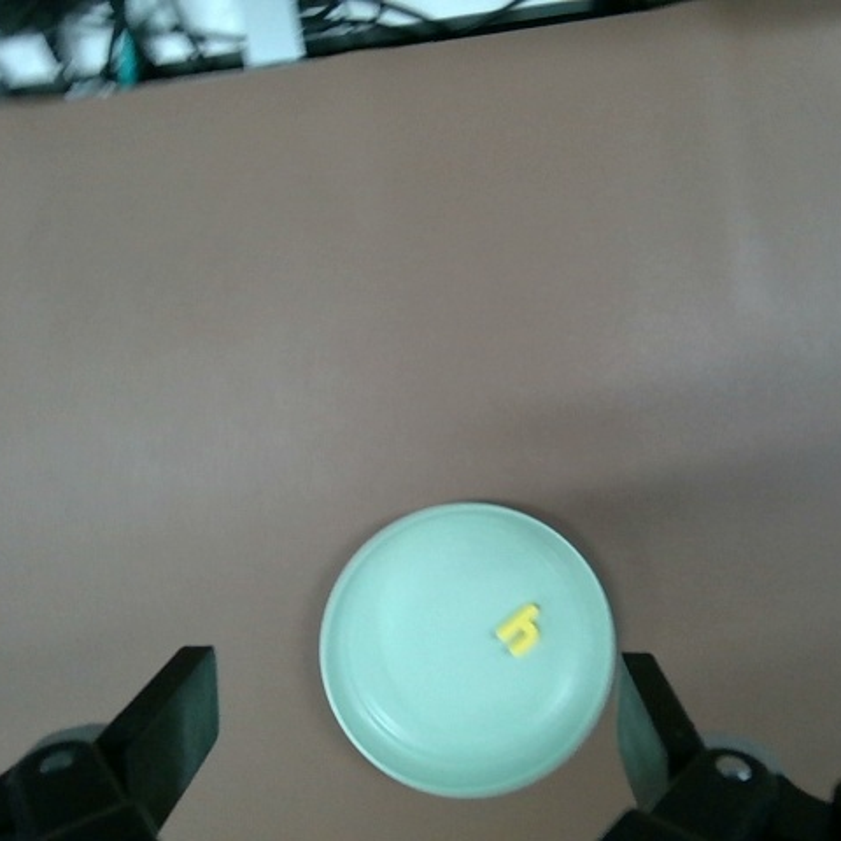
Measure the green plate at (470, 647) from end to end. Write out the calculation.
Physical size ≈ 20.2 cm
Endpoints: (467, 503), (467, 796)
Size in pixels = 796 - 503 = 293 px
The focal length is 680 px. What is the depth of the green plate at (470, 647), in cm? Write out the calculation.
Depth = focal length × physical size / size in pixels = 680 × 20.2 / 293 = 46.9 cm
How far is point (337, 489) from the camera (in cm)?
48.1
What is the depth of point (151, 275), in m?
0.473
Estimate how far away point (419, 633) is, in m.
0.480
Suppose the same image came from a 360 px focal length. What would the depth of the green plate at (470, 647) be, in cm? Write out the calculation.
Depth = focal length × physical size / size in pixels = 360 × 20.2 / 293 = 24.8 cm
